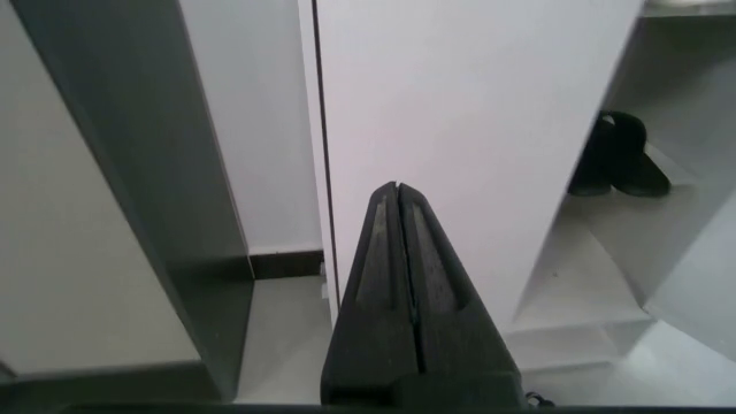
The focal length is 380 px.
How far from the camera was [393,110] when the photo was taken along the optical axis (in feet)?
1.04

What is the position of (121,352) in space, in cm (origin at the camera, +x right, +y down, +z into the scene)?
(-32.7, 18.8, 49.8)

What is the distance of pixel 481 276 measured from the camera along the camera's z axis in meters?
0.48

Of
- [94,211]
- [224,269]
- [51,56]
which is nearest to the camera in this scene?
[51,56]

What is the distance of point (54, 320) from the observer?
444 millimetres

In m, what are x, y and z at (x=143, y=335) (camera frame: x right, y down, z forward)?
(-0.287, 0.158, 0.480)

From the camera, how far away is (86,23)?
11.91 inches

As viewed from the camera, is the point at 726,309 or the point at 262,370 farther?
the point at 262,370

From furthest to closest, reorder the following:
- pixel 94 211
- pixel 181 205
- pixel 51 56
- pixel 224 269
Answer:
pixel 224 269 → pixel 181 205 → pixel 94 211 → pixel 51 56

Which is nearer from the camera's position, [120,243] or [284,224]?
[120,243]

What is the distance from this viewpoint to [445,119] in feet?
1.08

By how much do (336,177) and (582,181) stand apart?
326 millimetres

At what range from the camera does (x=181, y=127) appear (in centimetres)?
47.7

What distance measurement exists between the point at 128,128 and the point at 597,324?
67.9cm

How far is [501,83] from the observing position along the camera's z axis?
0.32m

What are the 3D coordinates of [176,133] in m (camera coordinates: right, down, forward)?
(-0.236, -0.097, 0.464)

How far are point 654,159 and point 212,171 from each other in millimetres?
662

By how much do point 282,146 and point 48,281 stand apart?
363mm

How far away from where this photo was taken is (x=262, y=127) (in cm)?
61.5

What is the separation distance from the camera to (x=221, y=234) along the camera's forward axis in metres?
0.62

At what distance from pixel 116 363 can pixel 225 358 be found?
148mm

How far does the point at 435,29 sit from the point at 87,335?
20.86 inches
